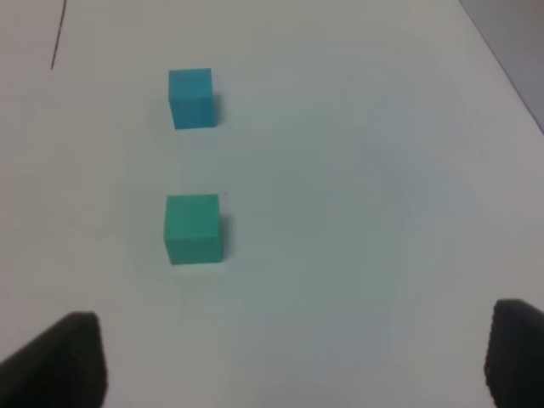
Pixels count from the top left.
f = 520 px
Input: To put the blue block seen at (189, 85) at the teal-green cube seen at (191, 220), which way in the frame must it move? Select up or down.
a. down
b. up
Output: a. down
Input: If the teal-green cube seen at (191, 220) stays put, must the gripper move to the right to align with it?
a. No
b. Yes
Output: a. No
Input: Would you say the blue block seen at (189, 85) is to the left of my fingertips?
a. No
b. Yes
Output: b. Yes
